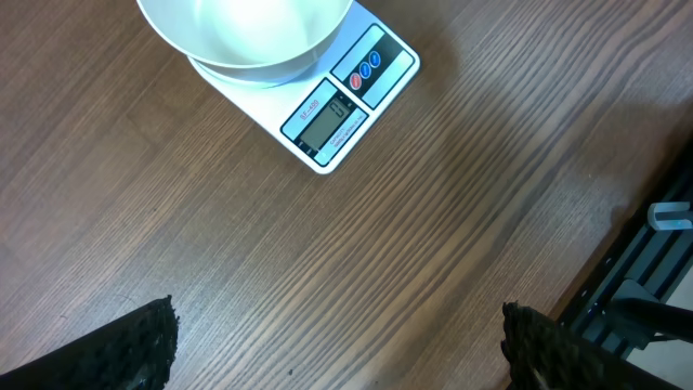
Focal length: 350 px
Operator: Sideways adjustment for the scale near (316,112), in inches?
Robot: I'd say 1.1 in to the left.
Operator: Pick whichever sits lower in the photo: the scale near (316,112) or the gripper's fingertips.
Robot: The gripper's fingertips are lower in the photo.
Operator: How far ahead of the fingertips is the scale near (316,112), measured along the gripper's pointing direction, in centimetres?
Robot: Close to 25.7 cm.
